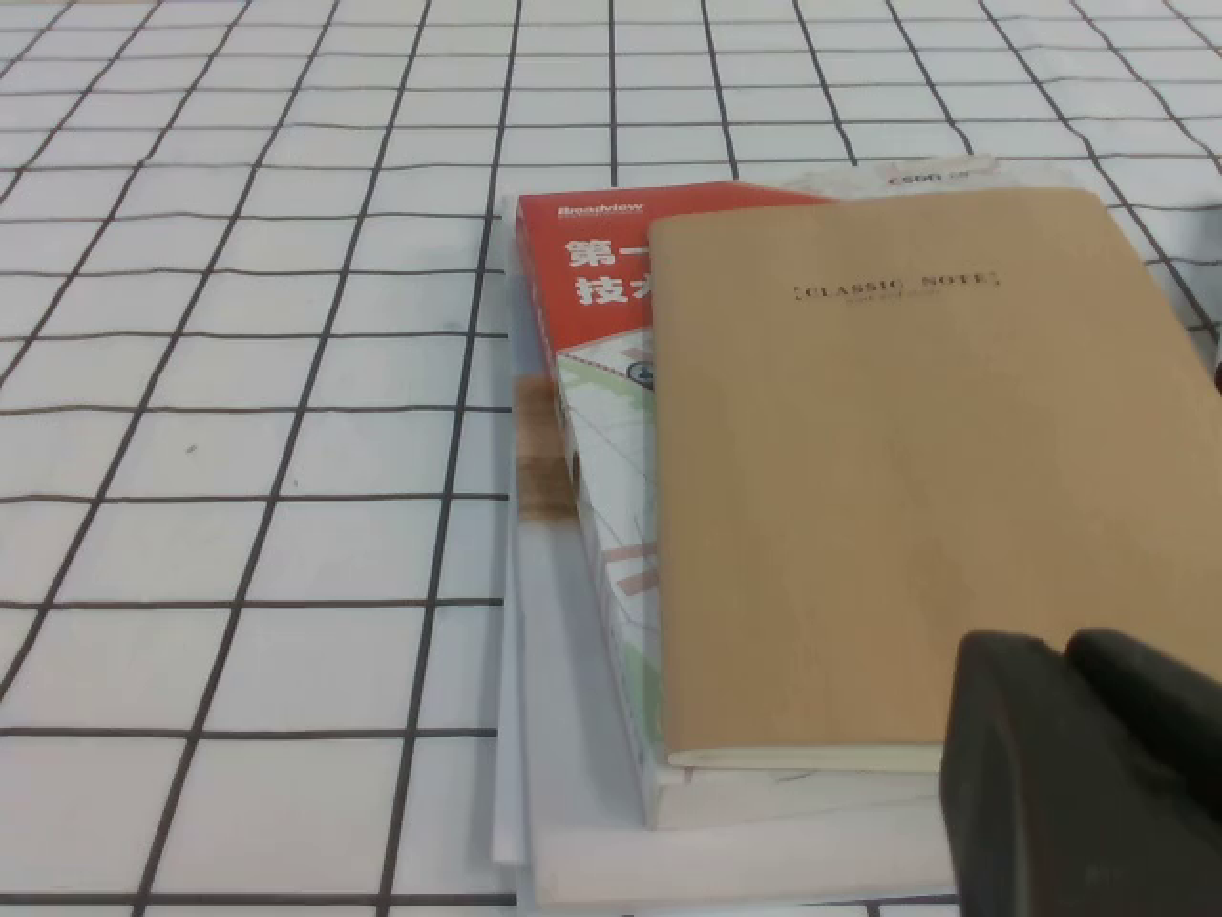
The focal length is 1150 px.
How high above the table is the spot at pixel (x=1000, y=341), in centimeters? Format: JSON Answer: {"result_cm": 3.7}
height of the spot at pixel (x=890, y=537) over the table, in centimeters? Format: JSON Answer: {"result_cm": 3.5}
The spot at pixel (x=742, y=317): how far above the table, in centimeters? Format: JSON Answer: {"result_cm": 3.3}
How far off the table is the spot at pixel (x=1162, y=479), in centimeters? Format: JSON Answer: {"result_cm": 3.7}
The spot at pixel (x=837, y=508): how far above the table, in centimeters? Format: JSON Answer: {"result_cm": 3.5}
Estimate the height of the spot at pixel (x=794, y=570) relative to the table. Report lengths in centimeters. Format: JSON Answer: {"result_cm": 3.5}
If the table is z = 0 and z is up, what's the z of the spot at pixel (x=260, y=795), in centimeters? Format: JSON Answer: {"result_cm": 0.0}
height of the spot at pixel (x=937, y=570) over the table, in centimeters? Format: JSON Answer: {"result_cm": 3.6}
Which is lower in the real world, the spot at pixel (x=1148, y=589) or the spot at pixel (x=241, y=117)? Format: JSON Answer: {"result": "spot at pixel (x=241, y=117)"}
